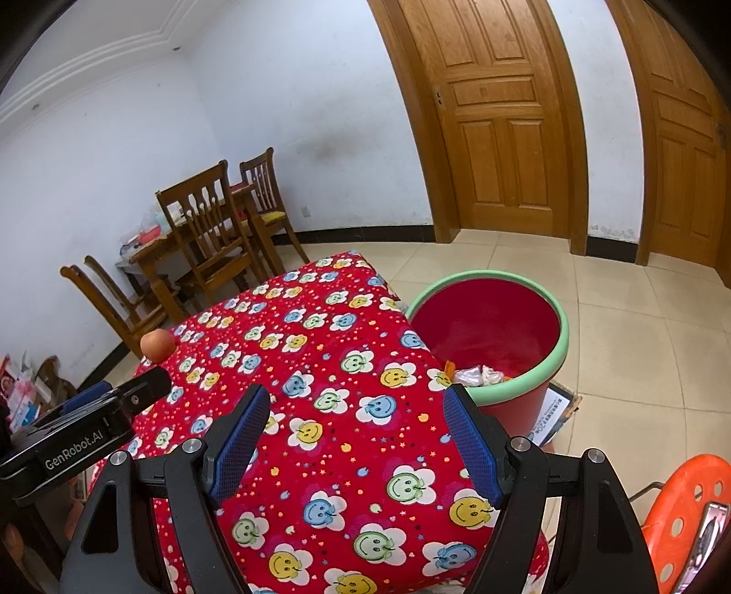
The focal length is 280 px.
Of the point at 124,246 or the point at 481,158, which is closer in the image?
the point at 481,158

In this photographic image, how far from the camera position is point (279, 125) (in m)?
1.79

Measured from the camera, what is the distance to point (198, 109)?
76.87 inches

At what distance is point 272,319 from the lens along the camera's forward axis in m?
0.46

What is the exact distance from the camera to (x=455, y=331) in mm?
485

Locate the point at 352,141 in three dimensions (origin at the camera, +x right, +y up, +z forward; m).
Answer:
(-0.048, 1.134, 1.627)

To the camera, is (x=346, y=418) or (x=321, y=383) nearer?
(x=346, y=418)

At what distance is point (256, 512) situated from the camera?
0.633ft

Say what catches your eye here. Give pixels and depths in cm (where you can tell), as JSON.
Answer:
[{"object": "orange perforated stool", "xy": [685, 517]}, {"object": "flat box", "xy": [555, 416], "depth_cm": 42.0}, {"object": "apple", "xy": [156, 346], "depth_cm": 45.2}]

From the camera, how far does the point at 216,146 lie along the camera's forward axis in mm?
2256

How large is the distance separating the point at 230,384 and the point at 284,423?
128mm

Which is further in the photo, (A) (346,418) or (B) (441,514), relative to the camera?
(A) (346,418)

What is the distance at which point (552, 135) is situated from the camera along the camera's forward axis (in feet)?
3.54

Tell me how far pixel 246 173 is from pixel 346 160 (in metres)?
0.83

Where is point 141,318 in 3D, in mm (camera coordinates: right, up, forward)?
(-1698, -42, 1732)

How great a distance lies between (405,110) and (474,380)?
1.53 m

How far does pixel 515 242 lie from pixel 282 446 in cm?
172.8

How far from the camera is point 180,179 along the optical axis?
2063 millimetres
